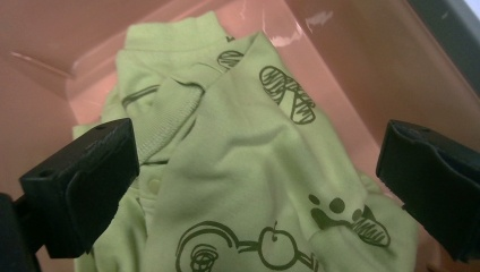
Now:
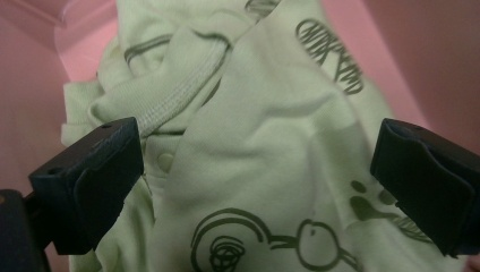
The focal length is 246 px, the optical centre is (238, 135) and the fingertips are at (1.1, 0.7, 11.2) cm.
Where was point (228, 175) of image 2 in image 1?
[203, 194]
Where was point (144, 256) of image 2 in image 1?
[138, 270]
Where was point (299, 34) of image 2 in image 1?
[262, 78]
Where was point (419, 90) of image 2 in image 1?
[367, 116]
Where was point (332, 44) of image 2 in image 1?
[288, 85]
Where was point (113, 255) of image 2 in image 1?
[112, 270]
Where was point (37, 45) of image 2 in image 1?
[52, 95]
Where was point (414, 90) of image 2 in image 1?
[363, 116]
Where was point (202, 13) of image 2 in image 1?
[183, 65]
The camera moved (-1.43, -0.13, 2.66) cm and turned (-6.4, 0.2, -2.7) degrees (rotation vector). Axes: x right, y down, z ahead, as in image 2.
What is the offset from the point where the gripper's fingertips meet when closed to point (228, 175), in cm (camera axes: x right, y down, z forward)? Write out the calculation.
In image 1: (203, 194)
Lens distortion: small
With the camera's turn undone = (203, 194) rotated by (6.4, -0.2, 2.7) degrees = (201, 164)
Parallax in x = 201 - 228 = -27 px
Pixels from centre = 201 - 238 = -37 px
Depth = (focal length * move right - pixels from centre * move ahead) / parallax = (246 * (-1.43) - (-37) * 2.66) / (-27) = (-351.78 - (-98.42)) / (-27) = -253.36 / (-27) = 9.4 cm
Right of the camera = (x - centre x) * depth / focal length = (228 - 238) * 9.4 / 246 = -0.4 cm
Down from the camera = (y - centre y) * depth / focal length = (175 - 135) * 9.4 / 246 = 1.5 cm
From the fingertips = (right, down, depth) - fingertips = (-0.4, 1.5, 9.4) - (1.1, 0.7, 11.2) = (-1.5, 0.8, -1.8) cm
Between the fingers? yes
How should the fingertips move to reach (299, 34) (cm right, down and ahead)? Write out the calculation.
In image 1: (262, 78)
Lens distortion: small
With the camera's turn undone = (262, 78) rotated by (6.4, -0.2, 2.7) degrees = (265, 49)
Parallax in x = 265 - 299 = -34 px
Pixels from centre = 265 - 238 = 27 px
Depth = (focal length * move right - pixels from centre * move ahead) / parallax = (246 * (-1.43) - 27 * 2.66) / (-34) = (-351.78 - 71.82) / (-34) = -423.6 / (-34) = 12.5 cm
Right of the camera = (x - centre x) * depth / focal length = (299 - 238) * 12.5 / 246 = 3.1 cm
Down from the camera = (y - centre y) * depth / focal length = (34 - 135) * 12.5 / 246 = -5.1 cm
From the fingertips = (right, down, depth) - fingertips = (3.1, -5.1, 12.5) - (1.1, 0.7, 11.2) = (2.0, -5.8, 1.3) cm
Between the fingers? no
